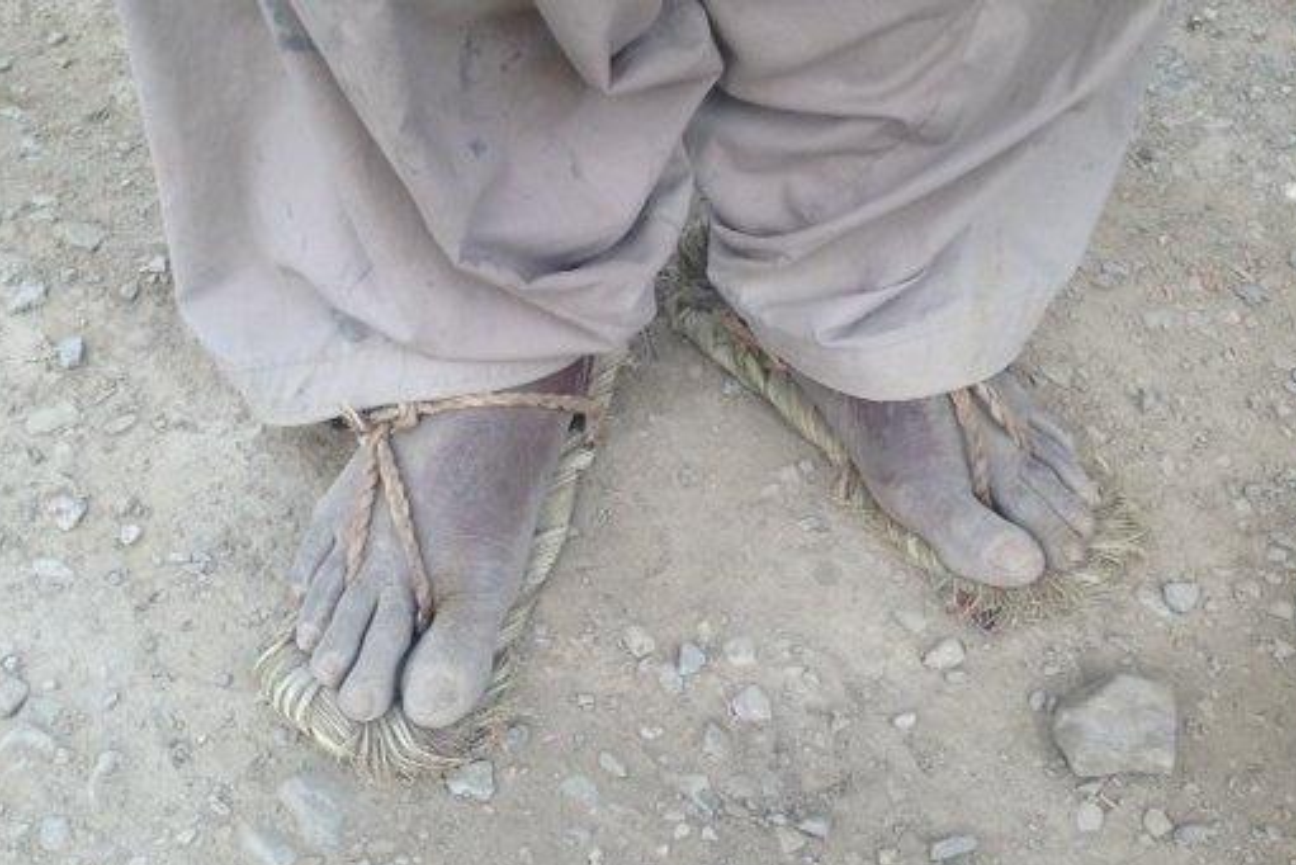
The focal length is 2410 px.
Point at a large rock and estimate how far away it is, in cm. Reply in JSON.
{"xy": [1117, 726], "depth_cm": 106.1}
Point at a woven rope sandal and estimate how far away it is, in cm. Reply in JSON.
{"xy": [970, 404], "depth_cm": 112.3}
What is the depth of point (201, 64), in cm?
101.5
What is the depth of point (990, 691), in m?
1.091
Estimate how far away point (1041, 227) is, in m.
1.086
